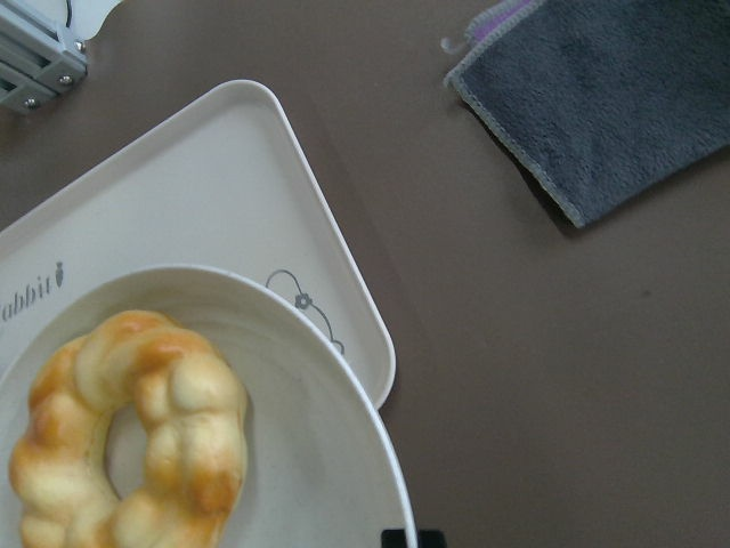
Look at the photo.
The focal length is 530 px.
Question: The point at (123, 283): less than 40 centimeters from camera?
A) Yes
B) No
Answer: A) Yes

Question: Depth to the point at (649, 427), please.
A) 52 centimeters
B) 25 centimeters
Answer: B) 25 centimeters

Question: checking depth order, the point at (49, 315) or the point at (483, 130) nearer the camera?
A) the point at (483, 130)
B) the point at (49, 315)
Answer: A) the point at (483, 130)

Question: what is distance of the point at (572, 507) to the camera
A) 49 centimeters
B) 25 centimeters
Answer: B) 25 centimeters

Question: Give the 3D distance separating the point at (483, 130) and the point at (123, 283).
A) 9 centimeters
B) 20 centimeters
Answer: B) 20 centimeters

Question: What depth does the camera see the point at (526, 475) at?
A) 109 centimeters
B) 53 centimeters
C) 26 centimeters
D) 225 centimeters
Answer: C) 26 centimeters

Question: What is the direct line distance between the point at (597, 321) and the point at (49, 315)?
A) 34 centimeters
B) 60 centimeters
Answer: A) 34 centimeters

